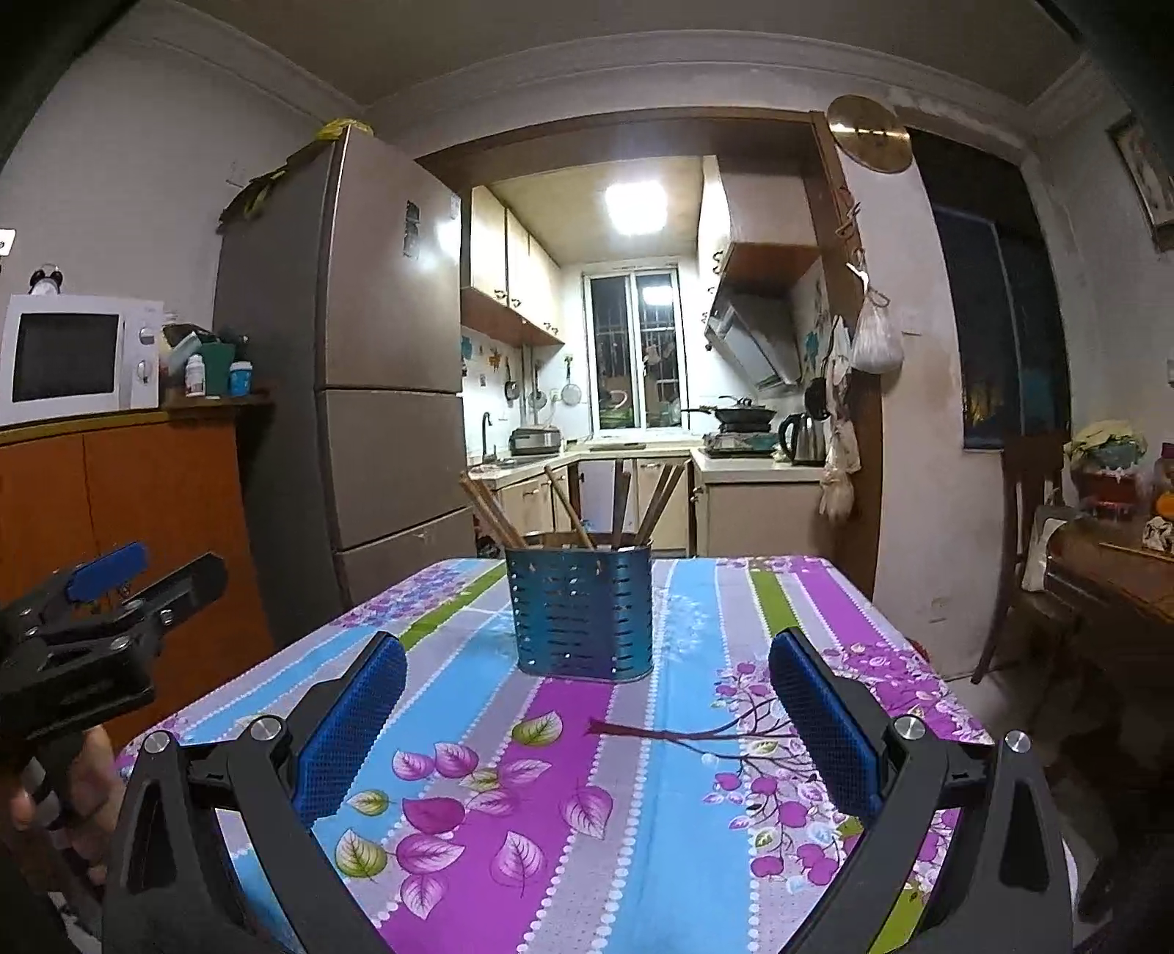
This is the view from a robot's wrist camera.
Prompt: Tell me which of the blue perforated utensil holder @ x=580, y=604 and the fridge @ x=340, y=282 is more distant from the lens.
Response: the fridge

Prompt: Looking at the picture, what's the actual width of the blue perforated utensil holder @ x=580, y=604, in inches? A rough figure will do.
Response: 5 in

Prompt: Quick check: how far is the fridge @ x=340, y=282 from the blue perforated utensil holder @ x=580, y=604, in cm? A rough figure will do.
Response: 87 cm

